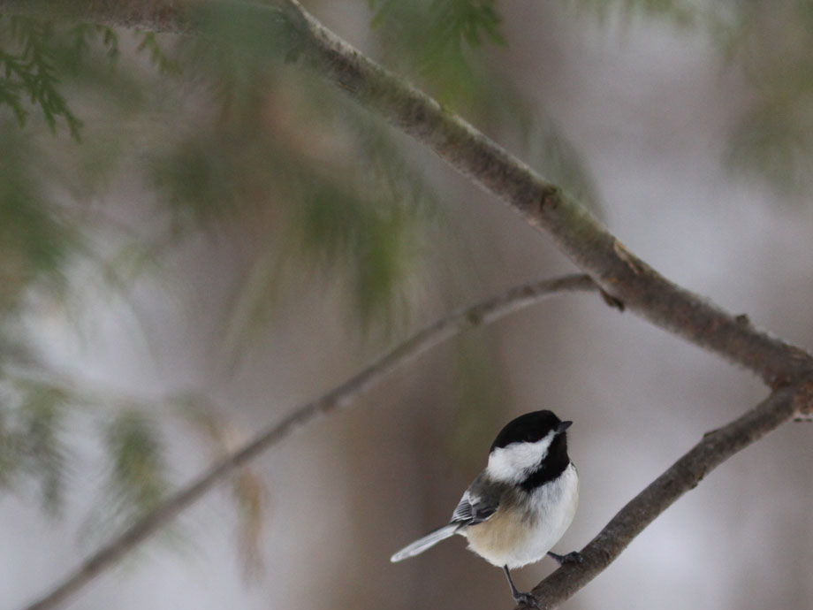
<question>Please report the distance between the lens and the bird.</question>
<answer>0.653 m.</answer>
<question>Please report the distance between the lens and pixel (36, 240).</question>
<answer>0.938 m.</answer>
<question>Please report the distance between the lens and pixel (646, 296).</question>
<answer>0.759 m.</answer>
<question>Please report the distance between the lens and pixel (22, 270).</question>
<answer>0.965 m.</answer>
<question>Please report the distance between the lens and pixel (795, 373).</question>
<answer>0.759 m.</answer>
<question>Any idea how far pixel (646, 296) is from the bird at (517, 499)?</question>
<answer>0.170 m.</answer>
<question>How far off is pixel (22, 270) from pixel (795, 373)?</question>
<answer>0.507 m.</answer>
